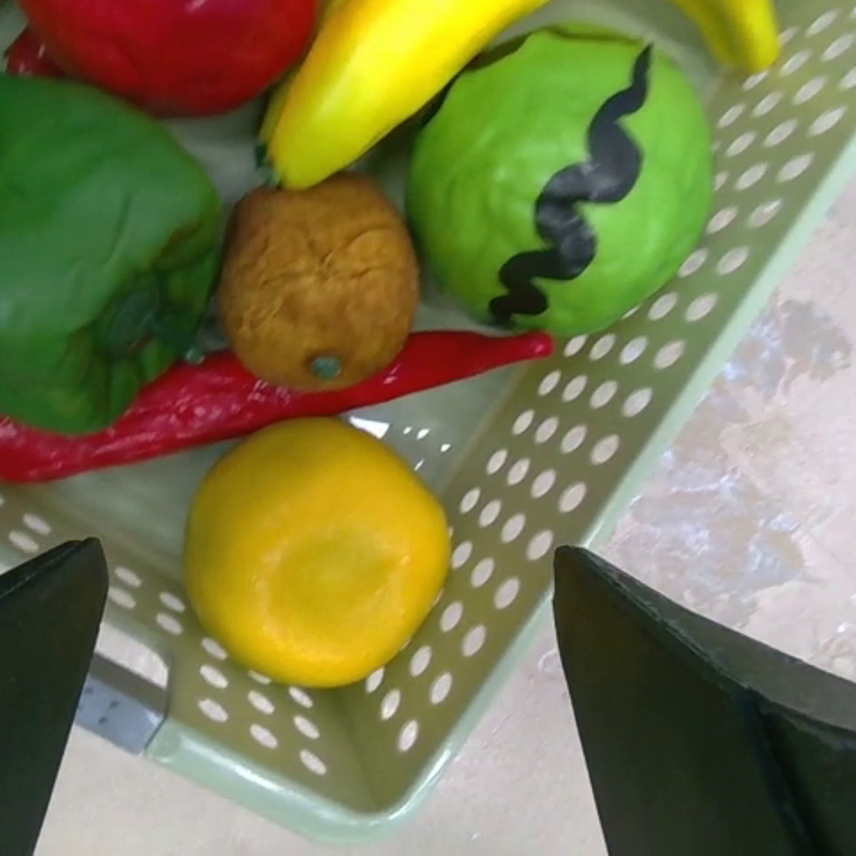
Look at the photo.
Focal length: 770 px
### Relative to the hand, does the yellow banana at pixel 395,45 fall on the left or right?
right

### gripper pushed 5 inches where it points... still short of the yellow banana at pixel 395,45? (Y/N)
N

